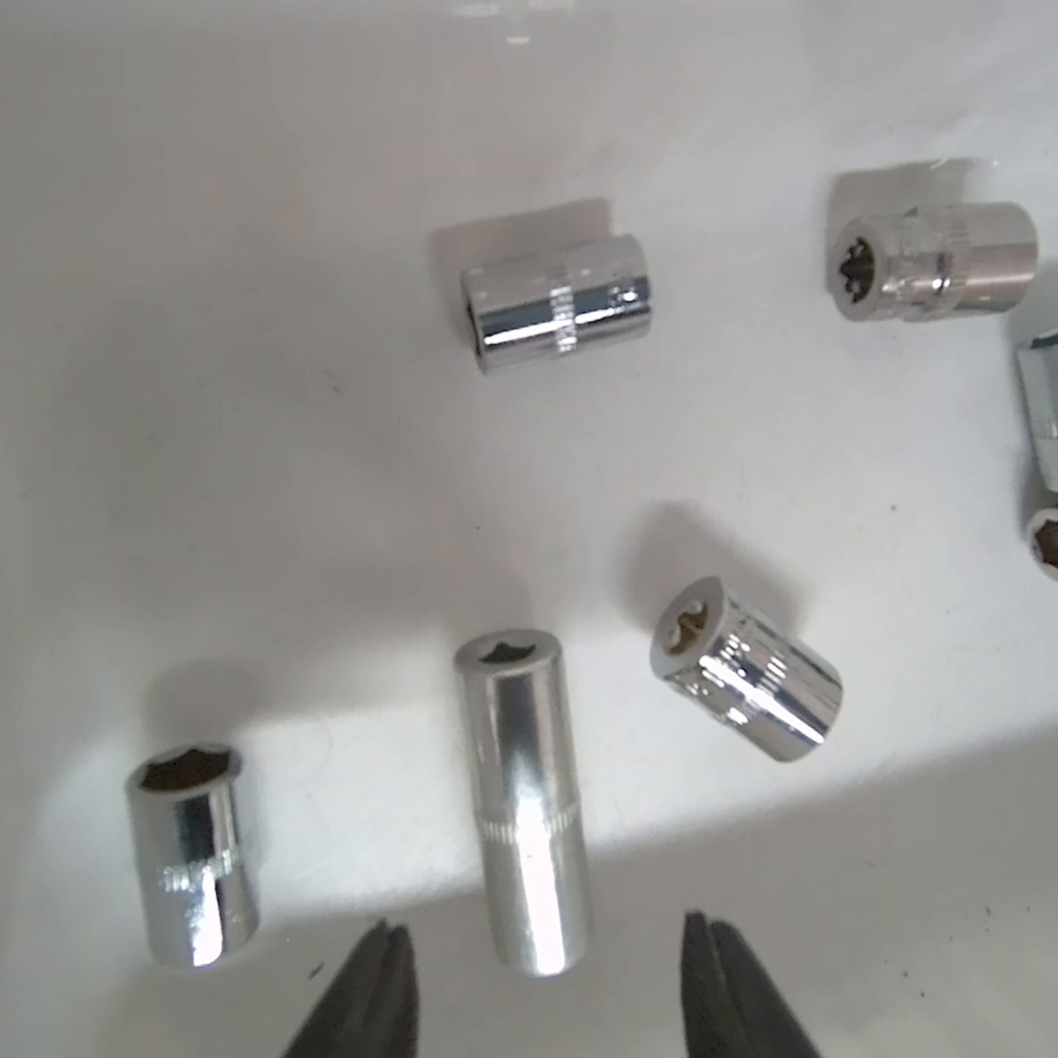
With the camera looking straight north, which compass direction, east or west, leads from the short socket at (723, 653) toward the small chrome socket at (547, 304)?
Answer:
west
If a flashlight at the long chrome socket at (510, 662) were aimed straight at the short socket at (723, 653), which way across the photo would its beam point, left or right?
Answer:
right
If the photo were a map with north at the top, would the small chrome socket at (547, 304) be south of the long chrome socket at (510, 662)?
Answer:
no
